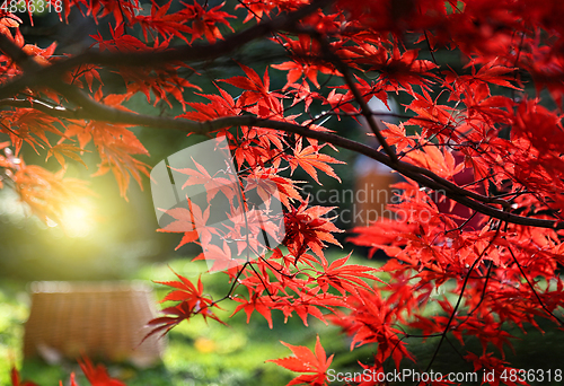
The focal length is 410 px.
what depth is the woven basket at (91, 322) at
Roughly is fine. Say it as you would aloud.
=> four feet
